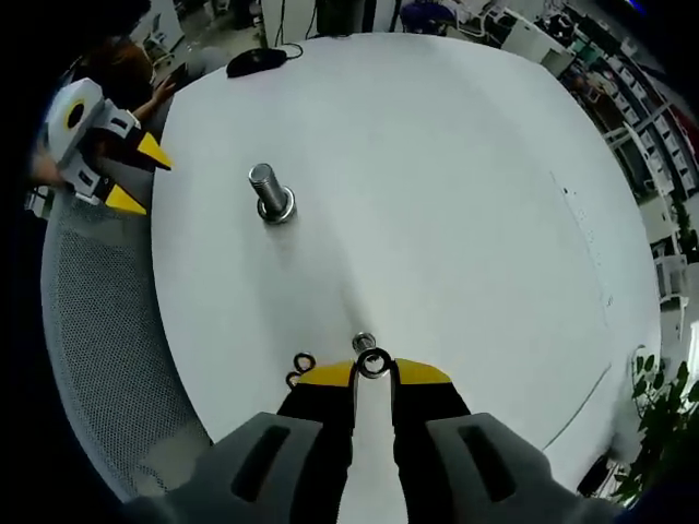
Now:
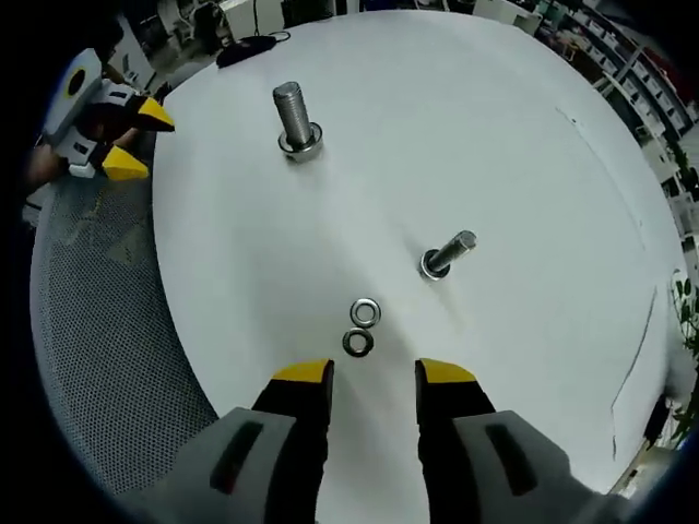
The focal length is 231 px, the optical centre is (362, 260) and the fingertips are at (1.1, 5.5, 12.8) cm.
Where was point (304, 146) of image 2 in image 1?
[277, 214]
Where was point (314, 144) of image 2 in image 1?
[286, 214]
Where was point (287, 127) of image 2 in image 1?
[264, 197]
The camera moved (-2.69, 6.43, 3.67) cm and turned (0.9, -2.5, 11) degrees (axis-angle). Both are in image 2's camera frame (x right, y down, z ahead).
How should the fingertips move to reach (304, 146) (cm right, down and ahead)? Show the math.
Same point in image 1: (277, 214)
Lens distortion: too large to triangulate
Depth by eye ~ 15.9 cm
Right of the camera ~ -4.5 cm
Down from the camera ~ -8.8 cm
From the fingertips = (right, down, depth) - fingertips = (-4.5, -8.8, 15.9) - (1.1, 5.5, 12.8) = (-5.6, -14.3, 3.1) cm
Between the fingers? no
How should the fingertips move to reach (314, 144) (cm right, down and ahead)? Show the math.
Same point in image 1: (286, 214)
Lens distortion: too large to triangulate
Depth by eye ~ 15.9 cm
Right of the camera ~ -3.7 cm
Down from the camera ~ -8.9 cm
From the fingertips = (right, down, depth) - fingertips = (-3.7, -8.9, 15.9) - (1.1, 5.5, 12.8) = (-4.8, -14.4, 3.1) cm
Between the fingers? no
